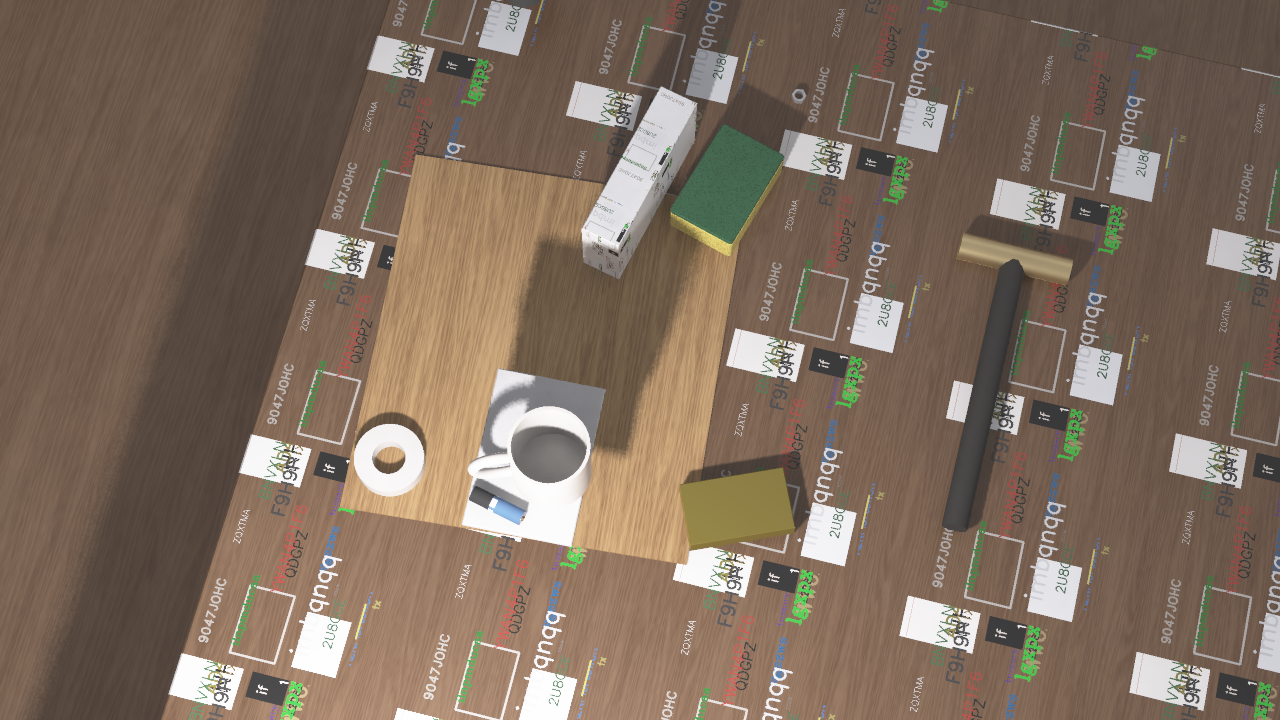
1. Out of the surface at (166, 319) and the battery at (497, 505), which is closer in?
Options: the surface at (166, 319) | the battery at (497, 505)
the battery at (497, 505)
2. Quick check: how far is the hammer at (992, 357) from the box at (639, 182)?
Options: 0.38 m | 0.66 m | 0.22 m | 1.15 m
0.38 m
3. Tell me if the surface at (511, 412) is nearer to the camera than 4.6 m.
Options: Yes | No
Yes
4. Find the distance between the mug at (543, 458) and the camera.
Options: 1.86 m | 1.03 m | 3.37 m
1.86 m
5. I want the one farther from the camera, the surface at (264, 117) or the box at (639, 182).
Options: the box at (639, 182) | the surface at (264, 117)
the surface at (264, 117)
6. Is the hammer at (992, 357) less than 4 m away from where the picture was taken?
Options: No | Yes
Yes
